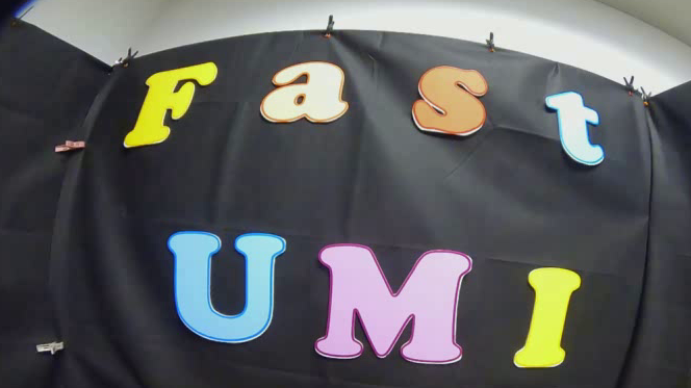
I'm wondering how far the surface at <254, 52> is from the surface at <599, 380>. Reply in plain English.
In the real scene, the surface at <599, 380> and the surface at <254, 52> are separated by 1437 millimeters, point to point.

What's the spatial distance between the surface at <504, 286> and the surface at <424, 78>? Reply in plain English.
The surface at <424, 78> lies at a distance from the surface at <504, 286> of about 614 millimeters.

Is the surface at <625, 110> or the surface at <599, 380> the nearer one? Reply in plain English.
Out of the surface at <625, 110> and the surface at <599, 380>, closest to the camera is the surface at <599, 380>.

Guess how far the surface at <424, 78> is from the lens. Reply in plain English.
As far as I can tell, the surface at <424, 78> is 796 millimeters from the camera.

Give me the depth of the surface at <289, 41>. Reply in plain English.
The camera sees the surface at <289, 41> at a depth of 888 millimeters.

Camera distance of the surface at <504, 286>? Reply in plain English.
In this image, the depth of the surface at <504, 286> is roughly 654 millimeters.

